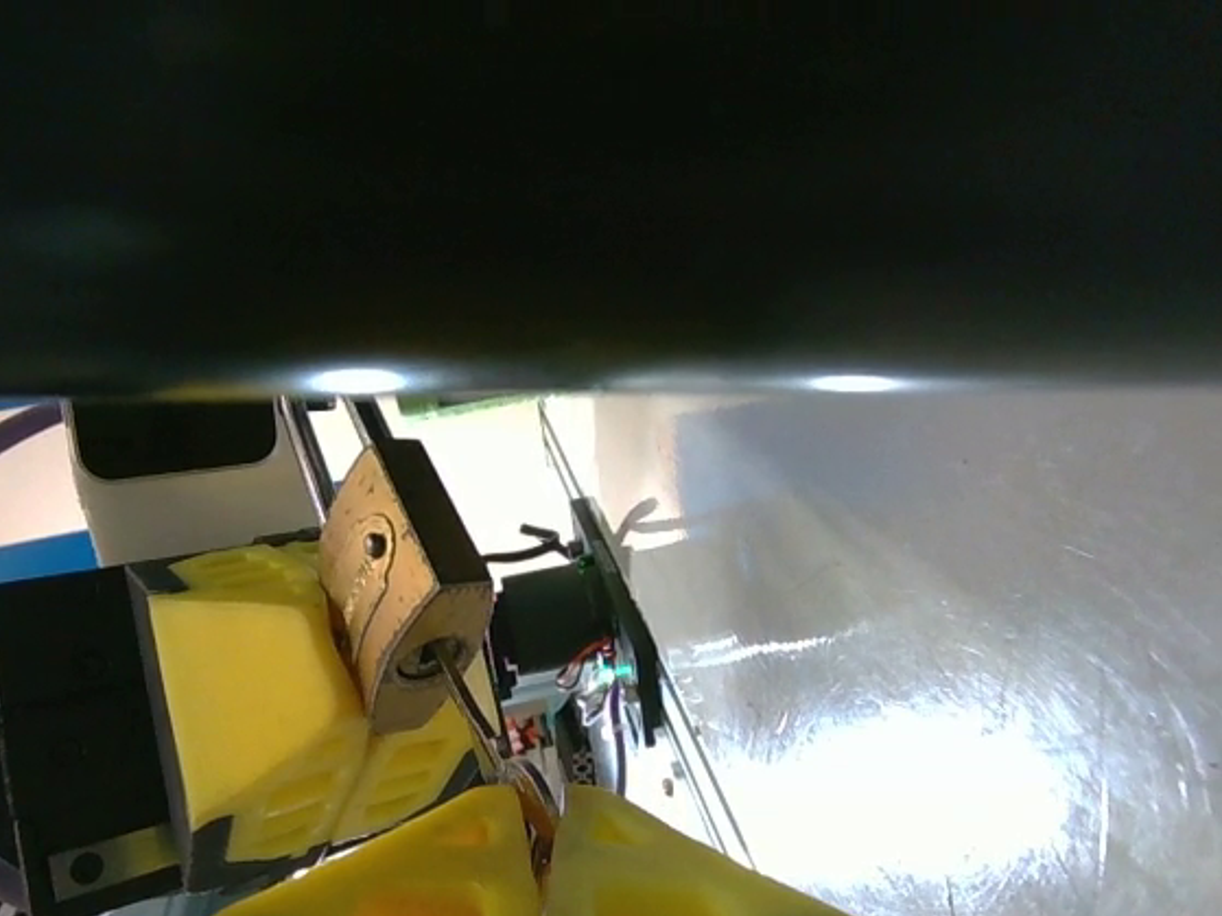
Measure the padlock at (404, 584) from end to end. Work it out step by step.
Physical size ≈ 3.4 cm
Opposite edges: (358, 458), (447, 698)
Size in pixels = sqrt((447 - 358)^2 + (698 - 458)^2) = 256 px
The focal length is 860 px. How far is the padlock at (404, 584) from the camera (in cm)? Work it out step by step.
Depth = focal length * physical size / size in pixels = 860 * 3.4 / 256 = 11.4 cm
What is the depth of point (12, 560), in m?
0.805
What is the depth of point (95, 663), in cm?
16.3
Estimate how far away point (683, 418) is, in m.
0.273
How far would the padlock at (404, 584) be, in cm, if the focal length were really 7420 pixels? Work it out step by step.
Depth = focal length * physical size / size in pixels = 7420 * 3.4 / 256 = 98.5 cm
